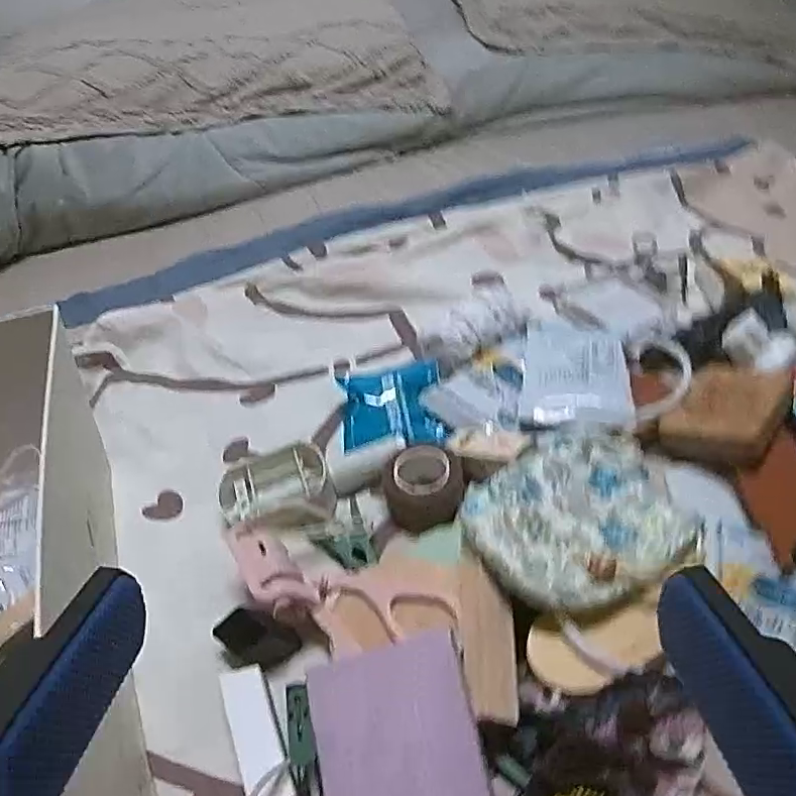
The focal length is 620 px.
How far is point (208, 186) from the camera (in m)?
0.708
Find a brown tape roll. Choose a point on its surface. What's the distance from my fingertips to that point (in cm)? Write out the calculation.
Where the fingertips would meet: pixel (394, 561), depth ≈ 13.1 cm
Brown tape roll: pixel (421, 478), depth ≈ 32.3 cm
Forward = object depth − fingertip depth = 32.3 − 13.1 = 19.2 cm
Right of the fingertips ≈ 1.4 cm
Down from the fingertips ≈ 0.6 cm
Total distance = √(forward² + right² + down²) = √(19.2² + 1.4² + 0.6²) = 19.3 cm
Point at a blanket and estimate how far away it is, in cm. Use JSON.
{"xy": [202, 377], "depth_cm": 43.4}
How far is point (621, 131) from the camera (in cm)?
79.4
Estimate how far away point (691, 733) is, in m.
0.191
